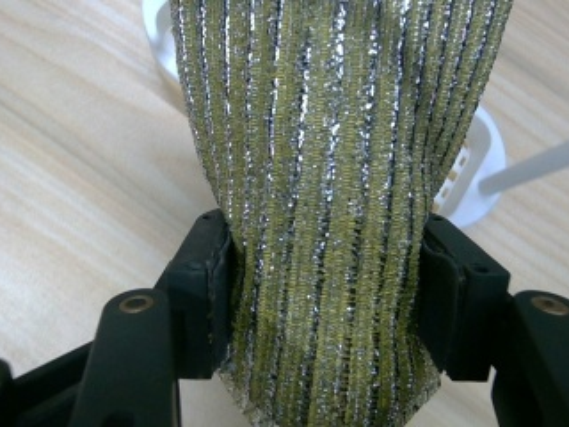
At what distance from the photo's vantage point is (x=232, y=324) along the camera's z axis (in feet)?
0.283

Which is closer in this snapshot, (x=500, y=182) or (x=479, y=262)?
(x=479, y=262)

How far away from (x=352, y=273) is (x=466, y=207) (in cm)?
10.1

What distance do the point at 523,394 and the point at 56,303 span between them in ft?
0.524

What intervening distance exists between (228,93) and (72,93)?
0.129m

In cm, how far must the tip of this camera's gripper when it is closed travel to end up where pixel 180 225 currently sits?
7.5

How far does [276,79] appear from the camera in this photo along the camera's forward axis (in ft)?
0.228

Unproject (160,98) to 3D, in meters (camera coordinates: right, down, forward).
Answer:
(-0.056, -0.052, 0.175)

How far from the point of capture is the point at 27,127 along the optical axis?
0.165 metres

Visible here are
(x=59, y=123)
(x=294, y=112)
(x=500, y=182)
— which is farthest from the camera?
(x=59, y=123)

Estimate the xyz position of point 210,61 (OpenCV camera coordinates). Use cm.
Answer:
(-1.5, -3.0, 7.6)

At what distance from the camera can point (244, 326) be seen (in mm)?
84

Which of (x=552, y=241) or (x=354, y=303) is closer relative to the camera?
(x=354, y=303)

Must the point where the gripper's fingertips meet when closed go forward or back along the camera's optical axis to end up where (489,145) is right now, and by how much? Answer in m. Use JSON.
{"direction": "forward", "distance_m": 0.051}

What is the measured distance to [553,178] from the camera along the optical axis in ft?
0.633

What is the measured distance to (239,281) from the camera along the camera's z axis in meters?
0.085

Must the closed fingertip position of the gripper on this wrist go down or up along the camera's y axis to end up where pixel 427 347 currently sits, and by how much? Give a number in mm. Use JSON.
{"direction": "down", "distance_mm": 21}

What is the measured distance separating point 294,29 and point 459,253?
0.052 meters

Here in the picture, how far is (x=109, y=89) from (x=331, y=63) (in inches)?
5.54

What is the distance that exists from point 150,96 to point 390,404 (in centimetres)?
15.6

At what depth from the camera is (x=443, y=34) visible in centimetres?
6.6

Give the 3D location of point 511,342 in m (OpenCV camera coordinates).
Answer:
(0.039, 0.022, 0.066)

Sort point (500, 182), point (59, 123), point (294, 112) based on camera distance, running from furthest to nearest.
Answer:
point (59, 123) > point (500, 182) > point (294, 112)

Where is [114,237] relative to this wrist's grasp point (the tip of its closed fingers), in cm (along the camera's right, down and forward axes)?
(-8.0, 0.4, 4.9)

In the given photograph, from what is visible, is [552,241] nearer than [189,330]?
No

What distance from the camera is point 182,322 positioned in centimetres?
7.4

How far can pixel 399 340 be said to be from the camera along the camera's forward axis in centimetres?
8.0
